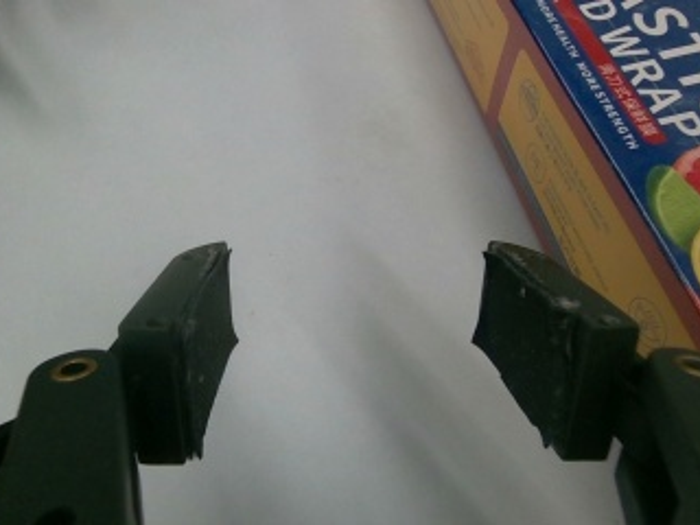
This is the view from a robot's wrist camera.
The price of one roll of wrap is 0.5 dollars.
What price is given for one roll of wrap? One roll of wrap is priced at 0.5 dollars.
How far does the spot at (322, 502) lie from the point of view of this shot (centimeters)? 13.5 centimetres.
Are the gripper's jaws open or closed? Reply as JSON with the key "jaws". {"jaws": "open"}
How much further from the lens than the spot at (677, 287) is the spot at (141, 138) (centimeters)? 9.5 centimetres.
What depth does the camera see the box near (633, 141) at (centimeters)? 12.2 centimetres.
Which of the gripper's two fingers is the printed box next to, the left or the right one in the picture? the right one
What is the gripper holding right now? nothing
